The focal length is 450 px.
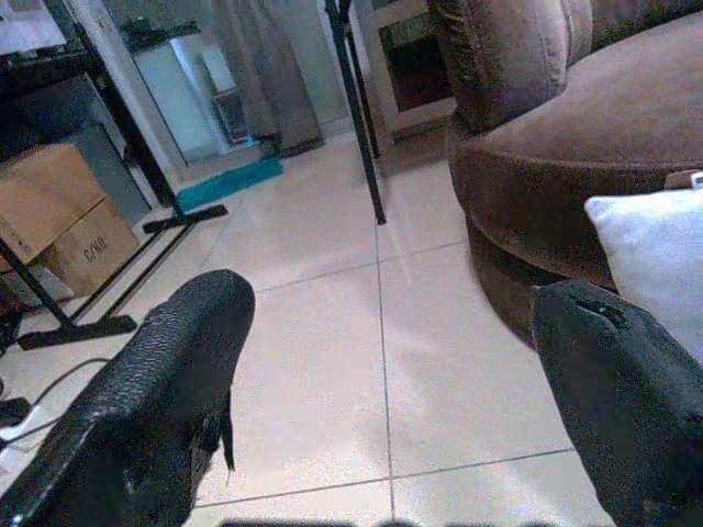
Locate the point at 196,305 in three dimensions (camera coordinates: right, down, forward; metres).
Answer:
(-0.026, 0.007, 0.073)

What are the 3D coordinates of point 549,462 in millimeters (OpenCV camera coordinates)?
(242, 250, 560)

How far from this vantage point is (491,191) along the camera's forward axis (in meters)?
0.58

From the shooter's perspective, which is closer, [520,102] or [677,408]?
[677,408]

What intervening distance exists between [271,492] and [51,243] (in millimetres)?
1046

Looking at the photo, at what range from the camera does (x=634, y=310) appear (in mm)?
74

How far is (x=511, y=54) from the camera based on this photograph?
1.705 feet

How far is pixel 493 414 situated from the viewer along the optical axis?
25.31 inches

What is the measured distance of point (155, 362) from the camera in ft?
0.21

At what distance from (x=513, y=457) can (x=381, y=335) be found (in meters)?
0.33

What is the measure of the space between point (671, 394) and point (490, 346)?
726 mm

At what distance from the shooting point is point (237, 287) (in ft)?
0.32

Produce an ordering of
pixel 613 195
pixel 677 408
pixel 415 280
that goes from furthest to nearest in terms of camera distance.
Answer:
1. pixel 415 280
2. pixel 613 195
3. pixel 677 408

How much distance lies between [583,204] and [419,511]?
41.5 cm

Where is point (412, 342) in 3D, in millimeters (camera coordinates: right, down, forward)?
(100, 141, 810)

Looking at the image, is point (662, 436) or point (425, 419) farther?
point (425, 419)

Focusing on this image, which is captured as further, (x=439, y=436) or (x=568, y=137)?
(x=439, y=436)

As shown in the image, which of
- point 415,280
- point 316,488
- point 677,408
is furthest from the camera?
point 415,280

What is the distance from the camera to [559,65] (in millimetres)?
556

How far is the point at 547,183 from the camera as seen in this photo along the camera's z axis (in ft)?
1.61

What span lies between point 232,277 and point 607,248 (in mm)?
390

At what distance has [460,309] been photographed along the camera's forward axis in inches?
33.31

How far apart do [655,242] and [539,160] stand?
0.555 ft
